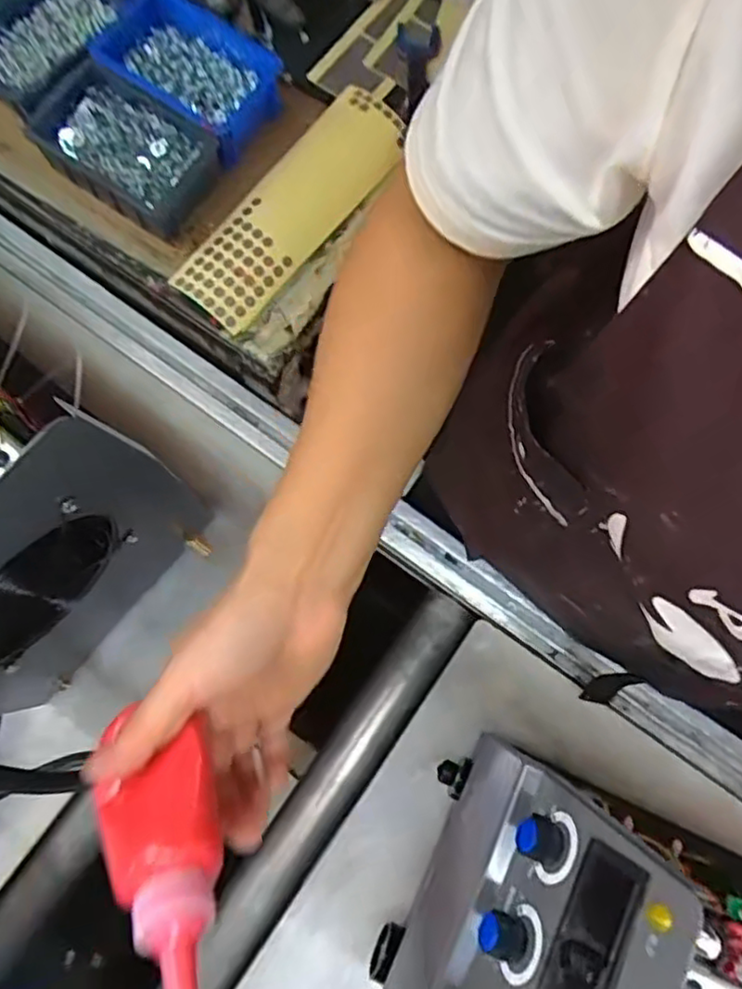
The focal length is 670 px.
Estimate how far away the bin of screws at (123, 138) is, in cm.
60.1
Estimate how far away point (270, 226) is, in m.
0.61
